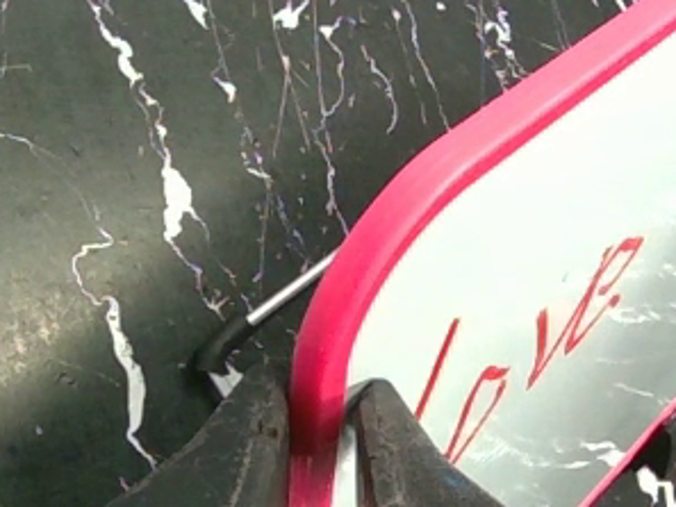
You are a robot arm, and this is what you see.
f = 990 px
### Tell me which of the surface at [83, 369] and the surface at [372, 464] sits nearer to the lens.
the surface at [372, 464]

### If I drew a straight line from the surface at [260, 228] to the surface at [178, 296], how long would it be, in m?
~0.045 m

### So how far is the surface at [397, 414] from the surface at [372, 464], in m?
~0.017 m

### I want the one farther from the camera, the surface at [490, 187] or the surface at [260, 228].
the surface at [260, 228]

### Tell me the distance from the viewpoint to the surface at [178, 296]. (Unit: m)
~0.362 m

### Determine whether the surface at [278, 346] is positioned farther from the camera than the surface at [397, 414].
yes

### Could you work out the distance between the surface at [490, 187] and the surface at [278, 346], in m?
~0.250 m

